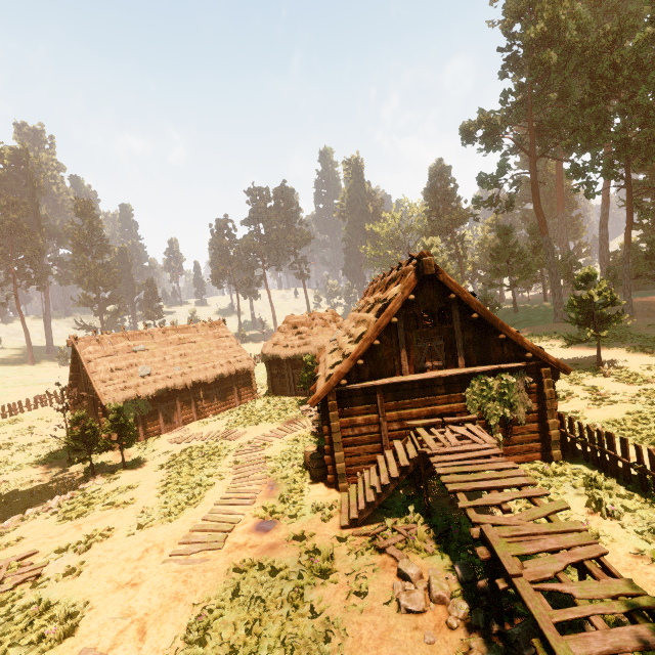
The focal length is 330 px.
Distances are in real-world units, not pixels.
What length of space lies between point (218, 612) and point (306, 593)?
75.8 inches

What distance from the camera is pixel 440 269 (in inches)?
446

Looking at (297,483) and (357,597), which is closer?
(357,597)

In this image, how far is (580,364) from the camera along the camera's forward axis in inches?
847

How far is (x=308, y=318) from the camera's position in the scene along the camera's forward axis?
2673cm

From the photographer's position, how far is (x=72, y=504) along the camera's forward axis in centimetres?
1435

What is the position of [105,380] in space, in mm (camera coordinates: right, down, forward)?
(-15244, 3626, 22531)

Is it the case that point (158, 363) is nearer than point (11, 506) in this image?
No

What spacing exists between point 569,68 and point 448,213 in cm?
2410

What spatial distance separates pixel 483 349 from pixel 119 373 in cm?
2352

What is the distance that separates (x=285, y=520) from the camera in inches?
414

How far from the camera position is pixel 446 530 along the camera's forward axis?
28.0 ft

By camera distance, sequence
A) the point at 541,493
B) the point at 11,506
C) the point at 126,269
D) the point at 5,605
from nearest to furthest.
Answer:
1. the point at 541,493
2. the point at 5,605
3. the point at 11,506
4. the point at 126,269

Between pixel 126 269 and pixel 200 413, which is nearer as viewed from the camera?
pixel 200 413

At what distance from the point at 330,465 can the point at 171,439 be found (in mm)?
14672

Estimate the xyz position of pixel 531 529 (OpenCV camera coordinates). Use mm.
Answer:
(3599, 3563, 5773)

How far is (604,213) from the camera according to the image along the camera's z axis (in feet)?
148

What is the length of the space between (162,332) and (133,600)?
23.3 metres

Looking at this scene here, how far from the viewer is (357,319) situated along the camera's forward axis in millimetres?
15555

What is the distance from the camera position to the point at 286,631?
21.6ft

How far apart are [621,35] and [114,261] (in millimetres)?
90125

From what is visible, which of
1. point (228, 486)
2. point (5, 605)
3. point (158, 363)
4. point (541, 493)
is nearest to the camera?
point (541, 493)

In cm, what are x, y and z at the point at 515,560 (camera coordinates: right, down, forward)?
(298, 370, 520)
